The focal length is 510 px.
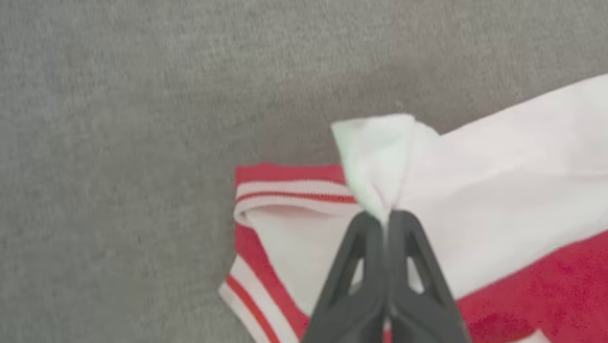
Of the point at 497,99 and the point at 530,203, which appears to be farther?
the point at 497,99

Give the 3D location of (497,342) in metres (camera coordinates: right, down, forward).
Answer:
(0.088, 0.078, 0.221)

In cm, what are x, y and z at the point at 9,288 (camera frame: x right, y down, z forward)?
(-10.4, 4.2, 20.1)

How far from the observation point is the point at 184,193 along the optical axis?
0.22m

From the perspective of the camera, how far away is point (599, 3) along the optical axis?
27.9cm

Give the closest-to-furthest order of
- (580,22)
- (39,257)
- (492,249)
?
1. (492,249)
2. (39,257)
3. (580,22)

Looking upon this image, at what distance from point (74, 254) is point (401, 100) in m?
0.15

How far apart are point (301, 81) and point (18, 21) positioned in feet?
0.38

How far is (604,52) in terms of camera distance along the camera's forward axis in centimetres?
27.0

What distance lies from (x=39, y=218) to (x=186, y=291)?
6.0 cm

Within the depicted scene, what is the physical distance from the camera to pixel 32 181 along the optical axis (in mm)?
210

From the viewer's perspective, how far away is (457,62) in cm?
25.1

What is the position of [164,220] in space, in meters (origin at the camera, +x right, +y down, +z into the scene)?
(-0.053, 0.019, 0.213)

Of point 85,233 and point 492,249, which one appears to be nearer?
point 492,249

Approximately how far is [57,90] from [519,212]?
181 mm

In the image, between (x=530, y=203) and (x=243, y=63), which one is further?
(x=243, y=63)

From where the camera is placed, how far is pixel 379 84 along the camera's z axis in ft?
0.79

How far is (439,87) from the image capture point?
246 mm

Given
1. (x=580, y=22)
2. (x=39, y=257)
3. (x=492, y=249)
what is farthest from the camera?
(x=580, y=22)

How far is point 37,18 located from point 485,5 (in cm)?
20.8

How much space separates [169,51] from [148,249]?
0.08m

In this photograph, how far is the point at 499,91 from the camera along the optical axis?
0.824 ft

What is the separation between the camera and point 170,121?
222 mm
